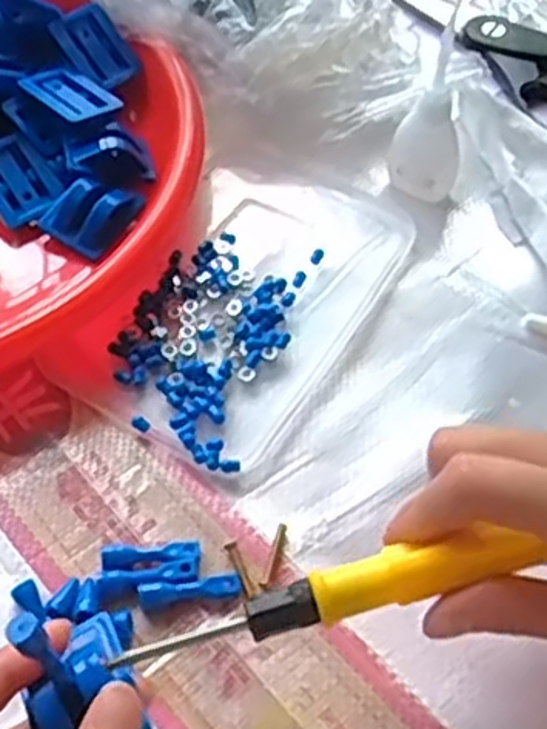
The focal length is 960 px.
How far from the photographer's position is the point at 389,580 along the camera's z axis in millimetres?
307

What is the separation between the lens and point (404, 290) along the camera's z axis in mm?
454

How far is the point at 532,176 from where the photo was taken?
1.580ft

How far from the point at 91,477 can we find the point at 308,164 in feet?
0.664

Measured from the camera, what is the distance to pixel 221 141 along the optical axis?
20.12 inches

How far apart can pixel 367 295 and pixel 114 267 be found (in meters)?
0.118

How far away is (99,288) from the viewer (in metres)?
0.438

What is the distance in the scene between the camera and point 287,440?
0.408 metres

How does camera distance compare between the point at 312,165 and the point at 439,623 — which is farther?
the point at 312,165

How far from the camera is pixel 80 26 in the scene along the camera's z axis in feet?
1.639

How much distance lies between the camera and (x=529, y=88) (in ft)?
1.746

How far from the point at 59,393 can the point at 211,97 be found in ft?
0.612

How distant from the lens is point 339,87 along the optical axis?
1.601ft

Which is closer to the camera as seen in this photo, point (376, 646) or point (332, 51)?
point (376, 646)

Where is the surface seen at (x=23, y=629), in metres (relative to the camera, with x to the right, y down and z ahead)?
(-0.071, 0.075, 0.280)

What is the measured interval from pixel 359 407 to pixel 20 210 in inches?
7.46

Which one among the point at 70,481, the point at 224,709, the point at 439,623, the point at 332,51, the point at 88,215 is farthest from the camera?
the point at 332,51

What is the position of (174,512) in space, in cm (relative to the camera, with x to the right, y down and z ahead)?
(-3.9, 5.8, 38.3)

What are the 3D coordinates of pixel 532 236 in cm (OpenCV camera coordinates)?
(12.5, -6.2, 46.6)

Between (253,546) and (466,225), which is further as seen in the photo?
(466,225)

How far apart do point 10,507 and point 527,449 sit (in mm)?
202

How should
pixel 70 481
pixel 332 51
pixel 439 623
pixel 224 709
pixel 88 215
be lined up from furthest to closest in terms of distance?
pixel 332 51
pixel 88 215
pixel 70 481
pixel 224 709
pixel 439 623

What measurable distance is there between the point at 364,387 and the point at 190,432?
80 millimetres
